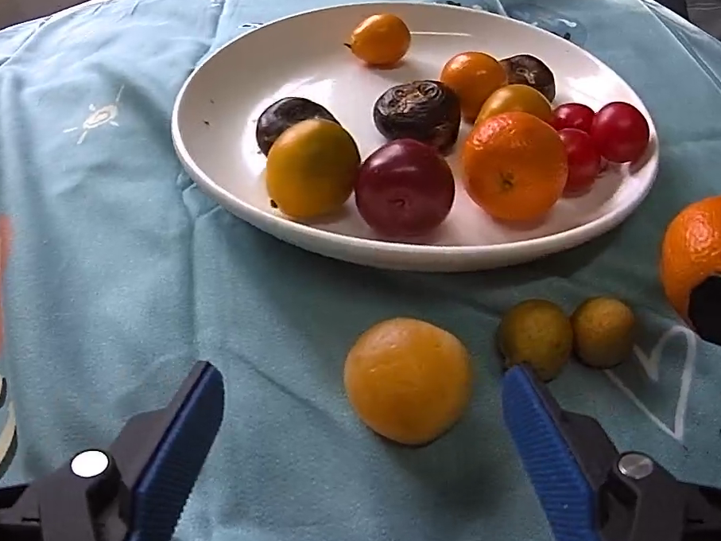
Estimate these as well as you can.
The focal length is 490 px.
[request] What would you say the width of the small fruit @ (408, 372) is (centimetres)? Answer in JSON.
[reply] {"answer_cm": 3.9}
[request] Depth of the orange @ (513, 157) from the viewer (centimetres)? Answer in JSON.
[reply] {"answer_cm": 18.1}
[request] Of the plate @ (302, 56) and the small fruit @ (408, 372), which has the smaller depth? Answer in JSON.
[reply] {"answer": "small fruit"}
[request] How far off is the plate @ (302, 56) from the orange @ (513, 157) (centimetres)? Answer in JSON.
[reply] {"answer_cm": 18.2}
